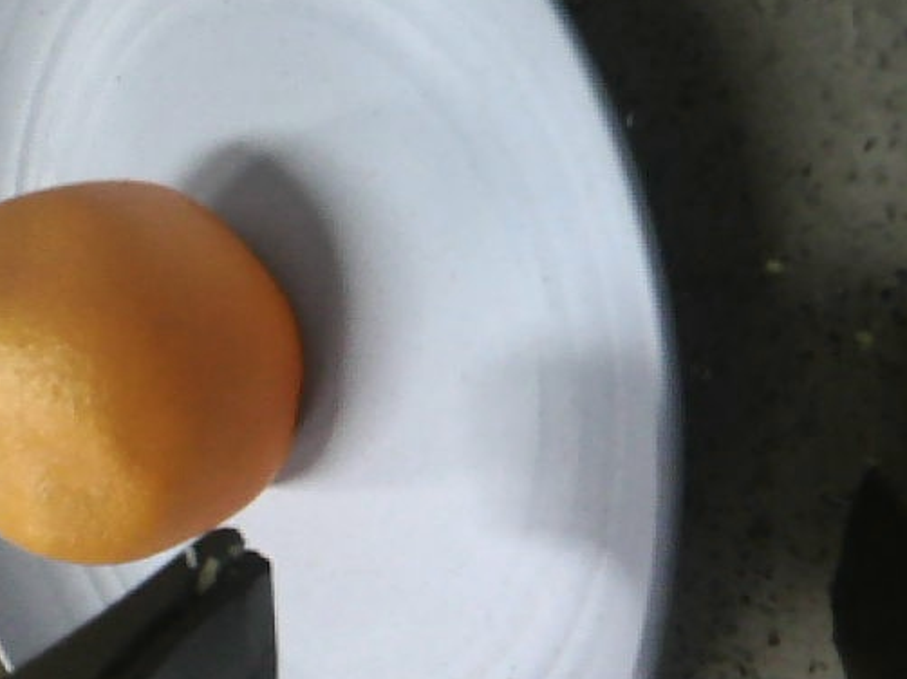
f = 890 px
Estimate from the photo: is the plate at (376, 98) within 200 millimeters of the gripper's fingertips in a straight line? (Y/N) Y.
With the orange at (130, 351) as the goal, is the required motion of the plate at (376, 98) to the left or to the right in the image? left
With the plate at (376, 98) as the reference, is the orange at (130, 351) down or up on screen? down
